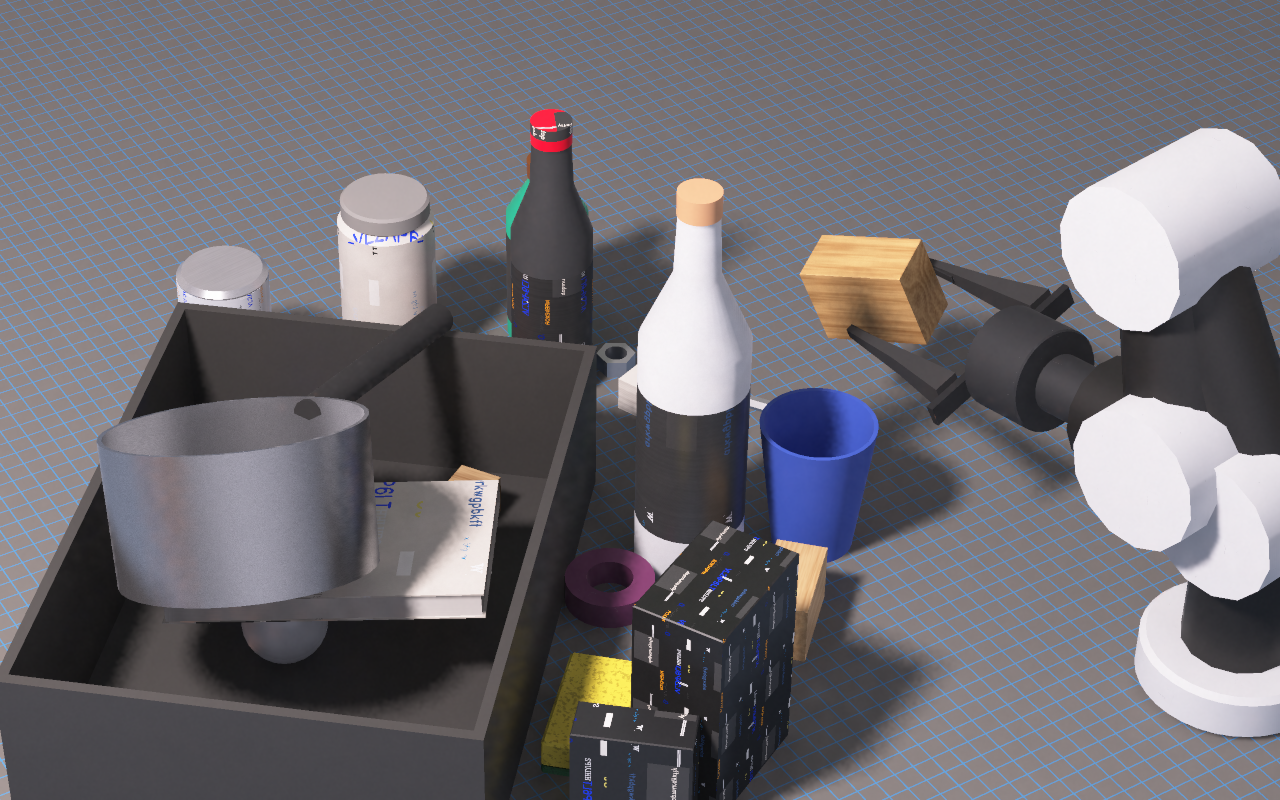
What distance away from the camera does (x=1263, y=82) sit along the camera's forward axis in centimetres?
259.2

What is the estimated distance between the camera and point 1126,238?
181.2 cm

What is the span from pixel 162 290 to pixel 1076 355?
74.7 centimetres

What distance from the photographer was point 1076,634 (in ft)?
6.596

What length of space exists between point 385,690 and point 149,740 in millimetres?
206

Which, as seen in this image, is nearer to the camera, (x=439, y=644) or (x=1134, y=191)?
(x=1134, y=191)

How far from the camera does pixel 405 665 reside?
77.59 inches

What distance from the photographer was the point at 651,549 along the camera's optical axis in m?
2.034

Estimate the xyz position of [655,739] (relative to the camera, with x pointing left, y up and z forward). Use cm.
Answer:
(-0.9, -20.5, 179.3)

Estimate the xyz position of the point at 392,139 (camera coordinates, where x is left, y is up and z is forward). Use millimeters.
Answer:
(208, 219, 2496)

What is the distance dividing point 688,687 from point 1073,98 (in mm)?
943

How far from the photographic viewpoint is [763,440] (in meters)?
2.020

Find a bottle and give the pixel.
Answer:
(691,391)

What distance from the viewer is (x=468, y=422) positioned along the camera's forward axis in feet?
6.928

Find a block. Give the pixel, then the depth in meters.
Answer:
[874,287], 2.075 meters

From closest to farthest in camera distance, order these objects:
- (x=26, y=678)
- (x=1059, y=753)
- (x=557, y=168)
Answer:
(x=26, y=678)
(x=1059, y=753)
(x=557, y=168)

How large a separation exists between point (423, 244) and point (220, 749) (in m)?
0.494

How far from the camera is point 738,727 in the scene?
6.034 ft

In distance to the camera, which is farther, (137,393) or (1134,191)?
(137,393)
